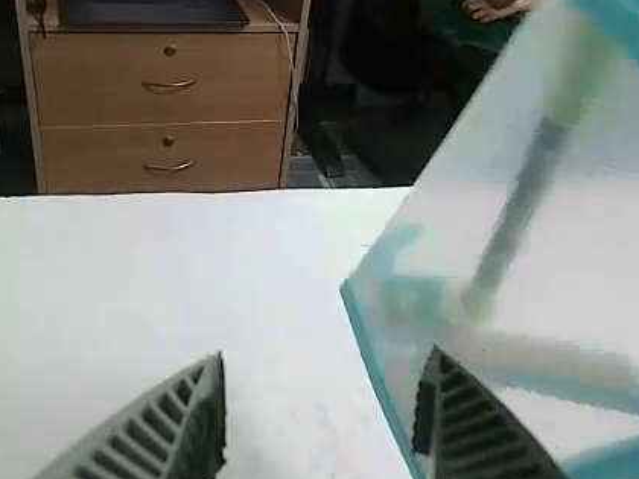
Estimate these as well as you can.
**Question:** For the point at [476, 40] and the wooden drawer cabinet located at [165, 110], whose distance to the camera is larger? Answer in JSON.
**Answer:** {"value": "point at [476, 40]"}

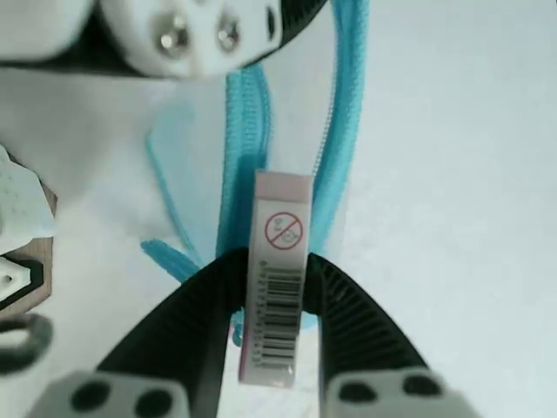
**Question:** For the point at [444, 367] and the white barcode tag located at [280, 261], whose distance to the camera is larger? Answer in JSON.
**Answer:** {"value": "point at [444, 367]"}

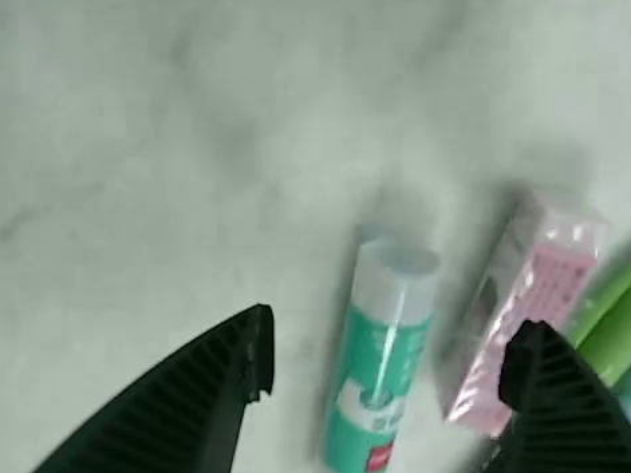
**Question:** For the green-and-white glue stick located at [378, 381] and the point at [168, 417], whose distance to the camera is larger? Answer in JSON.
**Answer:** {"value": "green-and-white glue stick located at [378, 381]"}

